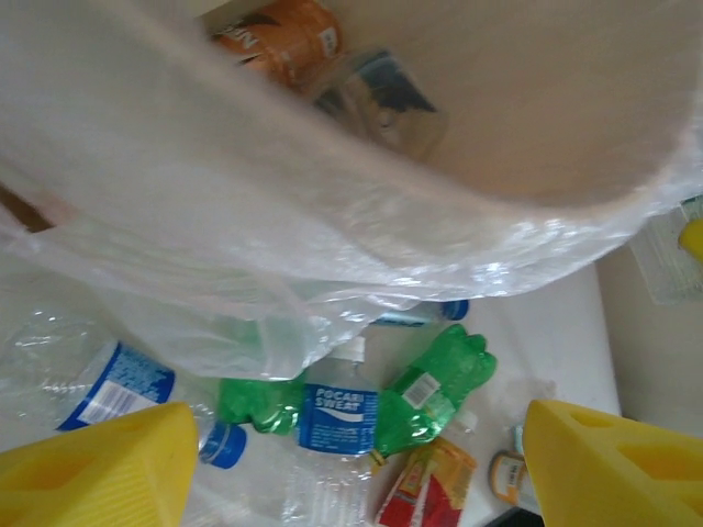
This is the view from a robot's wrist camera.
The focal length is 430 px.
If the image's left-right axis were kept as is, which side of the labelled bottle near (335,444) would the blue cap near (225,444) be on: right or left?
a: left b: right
a: left
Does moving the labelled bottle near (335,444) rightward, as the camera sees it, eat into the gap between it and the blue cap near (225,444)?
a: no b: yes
a: no
